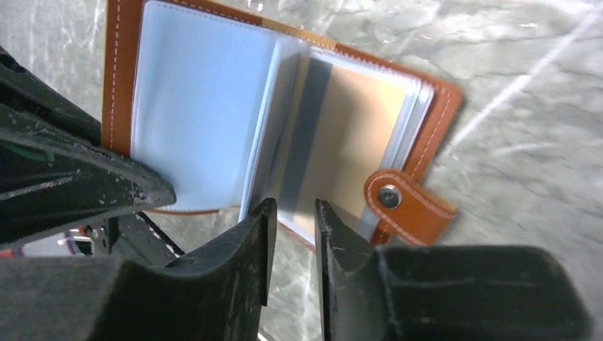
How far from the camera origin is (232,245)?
8.8 cm

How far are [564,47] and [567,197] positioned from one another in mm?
48

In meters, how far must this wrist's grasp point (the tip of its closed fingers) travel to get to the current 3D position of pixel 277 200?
0.023

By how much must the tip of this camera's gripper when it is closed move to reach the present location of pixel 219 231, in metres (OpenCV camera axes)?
(-0.057, 0.026, 0.071)

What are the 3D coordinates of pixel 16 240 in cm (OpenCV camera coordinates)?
(-12.0, 3.0, 12.6)

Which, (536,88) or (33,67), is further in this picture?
(33,67)

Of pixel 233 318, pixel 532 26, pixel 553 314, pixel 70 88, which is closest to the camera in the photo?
pixel 553 314

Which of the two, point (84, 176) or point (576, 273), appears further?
point (84, 176)

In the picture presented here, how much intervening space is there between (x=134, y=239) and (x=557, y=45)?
13.54 inches

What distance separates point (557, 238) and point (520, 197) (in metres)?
0.018

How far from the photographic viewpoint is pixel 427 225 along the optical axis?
0.400 ft

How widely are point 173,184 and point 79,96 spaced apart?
0.862 ft

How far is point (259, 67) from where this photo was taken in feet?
0.405

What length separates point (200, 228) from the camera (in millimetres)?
234

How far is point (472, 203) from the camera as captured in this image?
0.120m

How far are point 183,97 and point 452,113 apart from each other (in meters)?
0.105

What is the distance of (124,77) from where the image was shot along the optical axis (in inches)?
4.54

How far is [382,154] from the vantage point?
131mm

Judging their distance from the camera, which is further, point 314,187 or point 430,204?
point 314,187

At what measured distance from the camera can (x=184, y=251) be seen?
0.255 m

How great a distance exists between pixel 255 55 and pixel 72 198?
0.328 ft

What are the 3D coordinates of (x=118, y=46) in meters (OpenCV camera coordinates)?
(-0.068, -0.044, 0.110)

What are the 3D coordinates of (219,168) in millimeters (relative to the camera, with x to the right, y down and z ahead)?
(-41, 0, 144)

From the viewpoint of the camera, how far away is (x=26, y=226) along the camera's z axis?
0.130 metres

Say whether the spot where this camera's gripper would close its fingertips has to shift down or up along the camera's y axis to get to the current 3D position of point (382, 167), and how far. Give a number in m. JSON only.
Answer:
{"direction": "up", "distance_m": 0.019}

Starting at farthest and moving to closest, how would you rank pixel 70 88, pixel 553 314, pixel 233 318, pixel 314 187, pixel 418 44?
pixel 70 88 → pixel 314 187 → pixel 418 44 → pixel 233 318 → pixel 553 314

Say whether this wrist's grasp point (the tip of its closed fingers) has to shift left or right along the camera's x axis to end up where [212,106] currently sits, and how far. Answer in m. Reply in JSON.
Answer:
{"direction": "left", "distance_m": 0.034}
